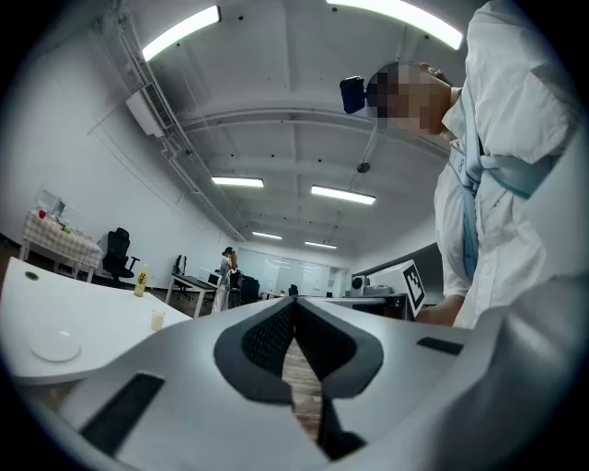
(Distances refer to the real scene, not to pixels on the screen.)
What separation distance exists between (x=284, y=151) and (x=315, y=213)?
2.442m

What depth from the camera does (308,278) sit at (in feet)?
17.023

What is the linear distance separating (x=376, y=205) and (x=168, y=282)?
6012 millimetres

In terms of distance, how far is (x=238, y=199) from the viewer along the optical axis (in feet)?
15.526

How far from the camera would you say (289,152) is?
8.710 feet

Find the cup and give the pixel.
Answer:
(158, 318)

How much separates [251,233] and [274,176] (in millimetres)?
3219

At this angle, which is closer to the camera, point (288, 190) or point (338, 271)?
point (288, 190)

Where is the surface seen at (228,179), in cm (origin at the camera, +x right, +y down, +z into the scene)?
(-131.2, -106.5, 258.1)

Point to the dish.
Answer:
(55, 349)

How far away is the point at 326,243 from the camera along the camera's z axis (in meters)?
5.253

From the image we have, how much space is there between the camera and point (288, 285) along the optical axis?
5091 mm

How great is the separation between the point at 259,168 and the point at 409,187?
355.1 cm

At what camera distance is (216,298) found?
195.6cm

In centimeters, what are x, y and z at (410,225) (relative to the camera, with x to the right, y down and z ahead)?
(288.4, -15.6, 282.6)

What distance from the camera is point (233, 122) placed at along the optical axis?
1957 mm

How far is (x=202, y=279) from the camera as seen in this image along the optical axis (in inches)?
90.62

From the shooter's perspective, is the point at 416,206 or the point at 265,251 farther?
the point at 265,251
